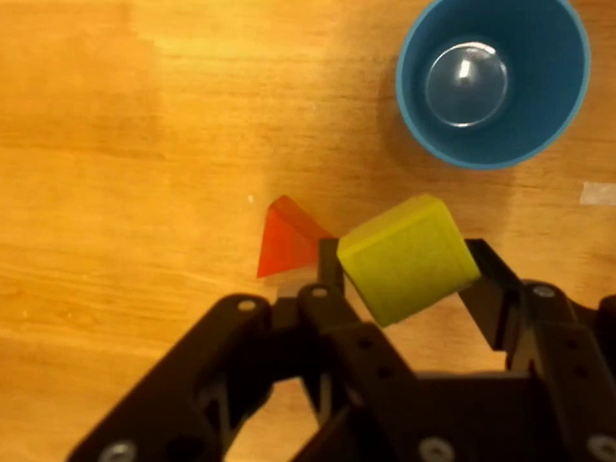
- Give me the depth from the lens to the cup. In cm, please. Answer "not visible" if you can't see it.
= 23.5
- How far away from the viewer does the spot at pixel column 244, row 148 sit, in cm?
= 31.6
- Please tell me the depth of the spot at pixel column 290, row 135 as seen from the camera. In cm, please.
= 30.8
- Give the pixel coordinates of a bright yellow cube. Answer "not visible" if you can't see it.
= column 410, row 263
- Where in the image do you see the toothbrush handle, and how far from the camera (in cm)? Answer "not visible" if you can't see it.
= not visible
